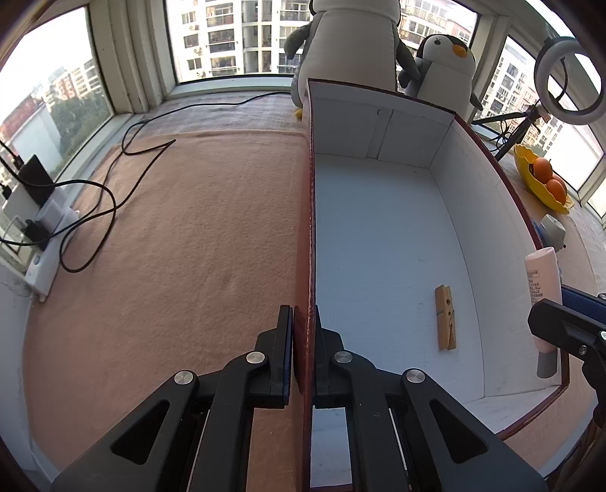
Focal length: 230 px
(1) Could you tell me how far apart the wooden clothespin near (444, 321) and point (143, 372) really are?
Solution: 26.1 centimetres.
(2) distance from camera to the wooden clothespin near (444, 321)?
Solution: 16.9 centimetres.
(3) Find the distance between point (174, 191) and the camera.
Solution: 24.0 centimetres.
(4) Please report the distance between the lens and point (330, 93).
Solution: 20.7 centimetres.
